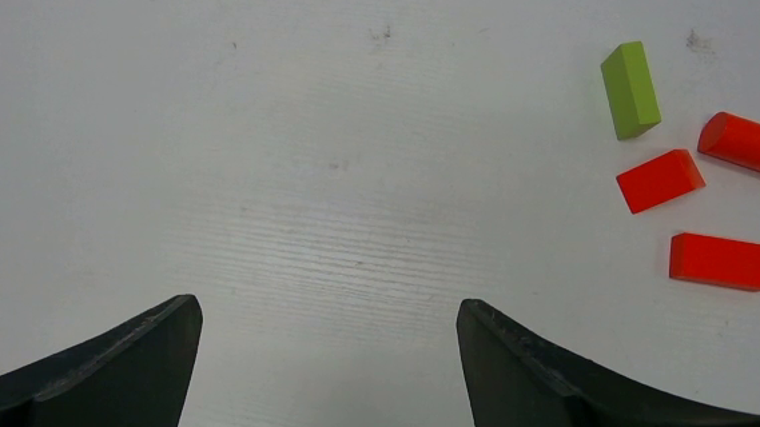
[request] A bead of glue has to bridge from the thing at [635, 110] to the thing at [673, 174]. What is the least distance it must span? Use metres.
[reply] 0.016
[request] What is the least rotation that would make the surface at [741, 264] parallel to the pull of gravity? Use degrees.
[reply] 90
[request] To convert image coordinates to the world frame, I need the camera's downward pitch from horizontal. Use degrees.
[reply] 77
